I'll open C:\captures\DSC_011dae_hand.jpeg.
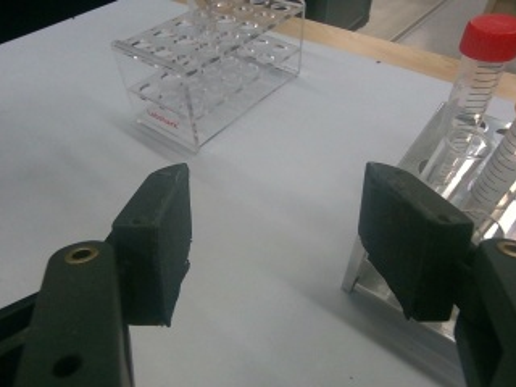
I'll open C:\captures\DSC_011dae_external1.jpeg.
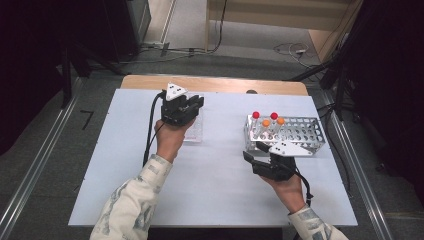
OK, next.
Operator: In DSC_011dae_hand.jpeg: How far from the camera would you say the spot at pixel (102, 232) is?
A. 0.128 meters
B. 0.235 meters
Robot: B.
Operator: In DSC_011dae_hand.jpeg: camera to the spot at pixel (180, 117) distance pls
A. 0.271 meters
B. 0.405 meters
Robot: A.
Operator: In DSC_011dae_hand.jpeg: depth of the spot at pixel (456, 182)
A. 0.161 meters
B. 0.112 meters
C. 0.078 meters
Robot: A.
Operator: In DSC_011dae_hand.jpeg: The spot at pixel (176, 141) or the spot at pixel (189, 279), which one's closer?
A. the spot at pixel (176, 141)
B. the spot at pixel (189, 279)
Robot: B.
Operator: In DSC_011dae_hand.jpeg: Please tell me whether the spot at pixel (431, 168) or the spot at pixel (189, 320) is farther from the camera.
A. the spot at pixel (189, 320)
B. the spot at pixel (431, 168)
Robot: A.
